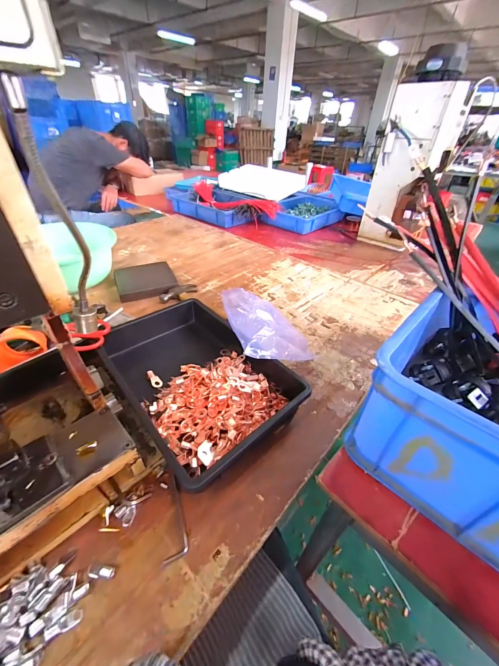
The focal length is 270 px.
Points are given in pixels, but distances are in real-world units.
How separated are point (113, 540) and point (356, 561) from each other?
2.825 feet

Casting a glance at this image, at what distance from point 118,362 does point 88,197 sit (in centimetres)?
158.9

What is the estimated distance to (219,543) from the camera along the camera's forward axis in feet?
1.103

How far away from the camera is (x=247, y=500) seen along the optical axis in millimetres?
375

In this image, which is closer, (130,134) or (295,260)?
(295,260)

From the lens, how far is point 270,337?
522 millimetres

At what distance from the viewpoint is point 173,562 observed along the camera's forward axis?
319 mm

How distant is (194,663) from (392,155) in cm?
151.0

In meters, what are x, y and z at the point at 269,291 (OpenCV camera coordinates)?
(0.060, -0.125, 0.818)

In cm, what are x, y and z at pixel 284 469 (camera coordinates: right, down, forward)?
(5.2, 20.5, 40.8)

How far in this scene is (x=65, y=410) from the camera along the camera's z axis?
456mm

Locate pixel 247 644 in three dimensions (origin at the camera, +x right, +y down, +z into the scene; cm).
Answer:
(-0.2, 45.8, 39.9)

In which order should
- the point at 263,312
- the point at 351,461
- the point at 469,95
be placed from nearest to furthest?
the point at 351,461 < the point at 263,312 < the point at 469,95

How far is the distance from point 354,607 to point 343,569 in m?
0.085

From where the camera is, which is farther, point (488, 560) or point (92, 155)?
point (92, 155)

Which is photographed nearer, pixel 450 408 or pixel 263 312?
pixel 450 408

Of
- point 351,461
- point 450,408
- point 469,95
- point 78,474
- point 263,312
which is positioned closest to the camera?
point 450,408

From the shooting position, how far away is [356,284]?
34.22 inches

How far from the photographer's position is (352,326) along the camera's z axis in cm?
69.0

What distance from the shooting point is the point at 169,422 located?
0.443m

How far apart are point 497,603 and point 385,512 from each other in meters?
0.125

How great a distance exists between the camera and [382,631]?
2.476 feet

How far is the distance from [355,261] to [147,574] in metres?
1.051
